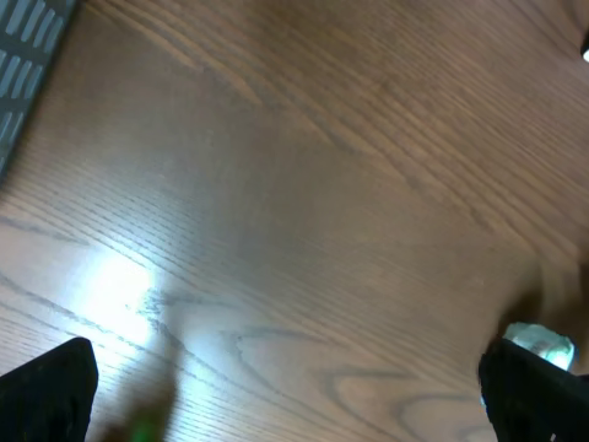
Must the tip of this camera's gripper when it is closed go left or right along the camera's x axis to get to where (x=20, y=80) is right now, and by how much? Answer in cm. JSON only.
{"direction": "left", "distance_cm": 18.0}

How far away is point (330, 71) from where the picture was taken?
36.7cm

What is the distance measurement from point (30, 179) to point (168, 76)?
0.483 ft

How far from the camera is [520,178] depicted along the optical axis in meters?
0.43

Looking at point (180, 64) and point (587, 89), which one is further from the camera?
point (587, 89)

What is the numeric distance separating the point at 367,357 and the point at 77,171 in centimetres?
34.2

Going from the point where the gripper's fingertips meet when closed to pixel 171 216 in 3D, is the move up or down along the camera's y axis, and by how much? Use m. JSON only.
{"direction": "up", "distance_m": 0.038}

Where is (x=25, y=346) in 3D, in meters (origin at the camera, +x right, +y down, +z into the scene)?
(-0.248, 0.116, 0.357)

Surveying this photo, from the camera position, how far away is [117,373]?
0.38 meters

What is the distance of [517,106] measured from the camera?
1.356 feet

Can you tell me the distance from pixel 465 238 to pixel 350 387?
0.20 meters

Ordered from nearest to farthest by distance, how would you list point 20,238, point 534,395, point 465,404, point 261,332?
point 534,395 → point 20,238 → point 261,332 → point 465,404

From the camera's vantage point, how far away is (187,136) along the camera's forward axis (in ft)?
1.15

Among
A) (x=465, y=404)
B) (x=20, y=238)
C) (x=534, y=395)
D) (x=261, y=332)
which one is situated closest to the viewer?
(x=534, y=395)

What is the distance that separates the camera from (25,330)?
0.35 meters

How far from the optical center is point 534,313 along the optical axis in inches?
18.54

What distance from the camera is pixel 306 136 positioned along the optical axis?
374 millimetres

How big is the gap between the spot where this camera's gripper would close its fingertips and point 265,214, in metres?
0.29

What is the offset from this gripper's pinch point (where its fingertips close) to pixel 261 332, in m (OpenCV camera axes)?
(-0.030, 0.079, 0.308)

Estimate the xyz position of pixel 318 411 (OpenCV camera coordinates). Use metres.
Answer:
(0.026, 0.209, 0.436)

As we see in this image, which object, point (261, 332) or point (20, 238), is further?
point (261, 332)

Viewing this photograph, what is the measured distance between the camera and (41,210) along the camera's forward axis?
337mm

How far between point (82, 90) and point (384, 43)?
0.27m

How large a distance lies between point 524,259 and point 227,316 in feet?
1.10

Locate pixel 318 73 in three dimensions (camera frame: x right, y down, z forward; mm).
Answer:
(22, -135, 364)

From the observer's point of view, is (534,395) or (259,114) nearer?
(534,395)

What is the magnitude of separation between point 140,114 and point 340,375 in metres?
0.33
